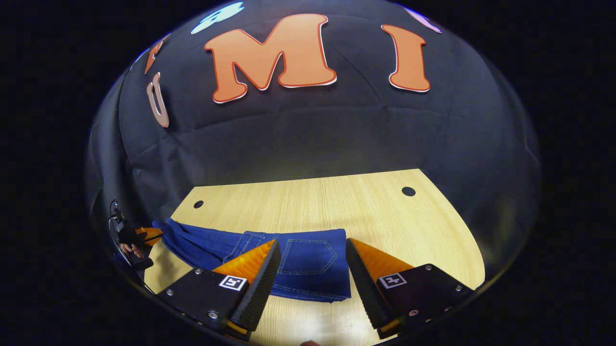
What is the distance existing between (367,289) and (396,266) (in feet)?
0.10

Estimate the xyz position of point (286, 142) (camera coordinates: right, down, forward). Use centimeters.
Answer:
(-7.7, -13.6, 51.4)

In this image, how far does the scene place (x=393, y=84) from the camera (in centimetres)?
34.3

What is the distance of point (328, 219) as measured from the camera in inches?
17.15

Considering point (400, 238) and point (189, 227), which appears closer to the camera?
point (400, 238)

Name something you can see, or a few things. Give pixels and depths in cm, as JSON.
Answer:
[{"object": "stitched back pocket", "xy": [308, 256], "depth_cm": 32.1}]

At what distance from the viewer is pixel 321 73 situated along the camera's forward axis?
343mm

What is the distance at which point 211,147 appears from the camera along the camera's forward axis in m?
0.52

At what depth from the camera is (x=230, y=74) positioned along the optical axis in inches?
13.00

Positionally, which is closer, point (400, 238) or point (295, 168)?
point (400, 238)

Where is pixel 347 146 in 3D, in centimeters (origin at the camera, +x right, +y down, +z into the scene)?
(13.6, -12.1, 52.5)

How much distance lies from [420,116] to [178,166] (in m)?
1.12

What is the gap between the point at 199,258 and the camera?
0.987 ft

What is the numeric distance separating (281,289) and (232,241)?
0.22 meters

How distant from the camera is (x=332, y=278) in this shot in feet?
0.85

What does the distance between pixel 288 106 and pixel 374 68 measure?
0.983 ft

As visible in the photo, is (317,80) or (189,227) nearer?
(317,80)

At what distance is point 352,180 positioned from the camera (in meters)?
0.61
